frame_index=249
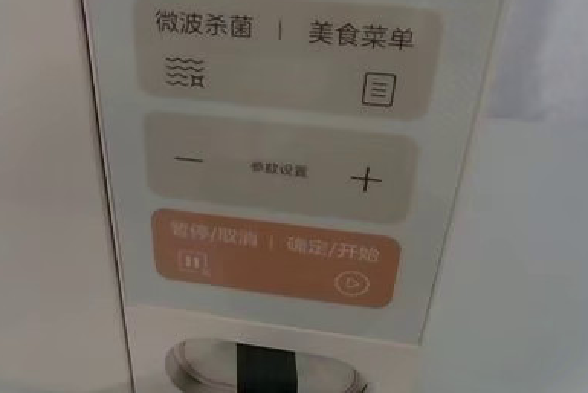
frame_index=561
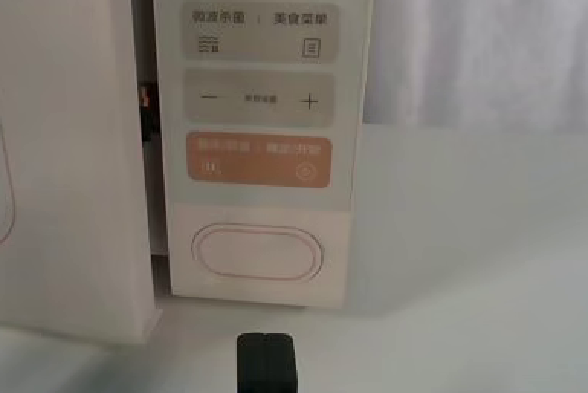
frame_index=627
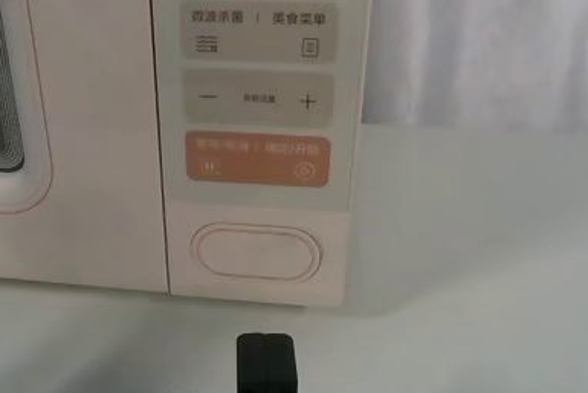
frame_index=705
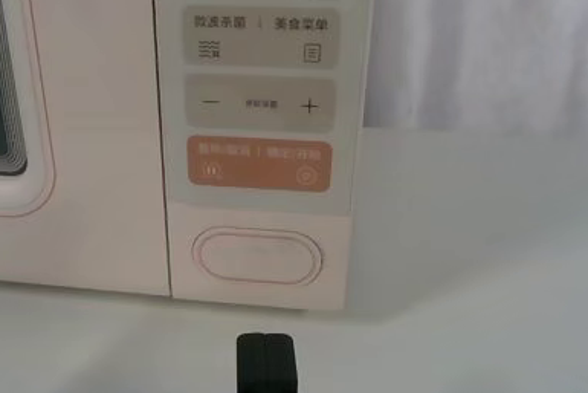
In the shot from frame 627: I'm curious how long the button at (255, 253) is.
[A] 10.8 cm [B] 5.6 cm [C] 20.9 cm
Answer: B
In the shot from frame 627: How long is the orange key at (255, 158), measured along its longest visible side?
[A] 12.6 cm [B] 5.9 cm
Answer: B
